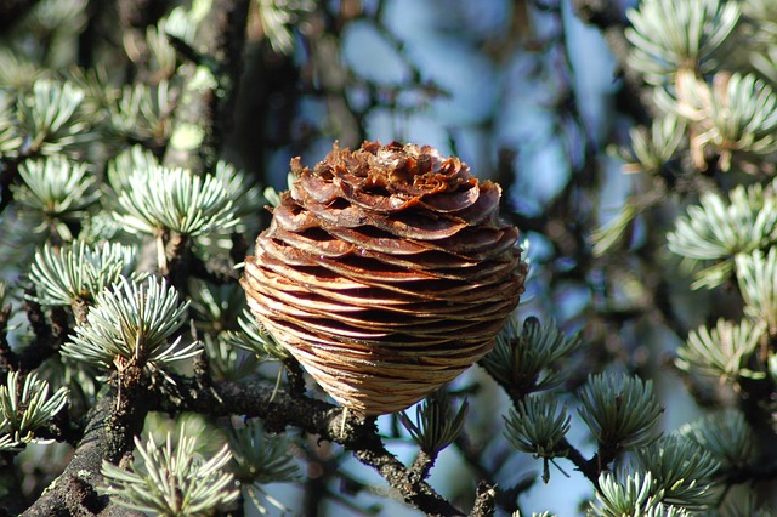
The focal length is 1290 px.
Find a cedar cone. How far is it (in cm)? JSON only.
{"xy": [386, 273], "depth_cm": 24.9}
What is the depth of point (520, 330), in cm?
30.2
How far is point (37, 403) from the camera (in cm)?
27.0
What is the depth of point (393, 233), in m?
0.253
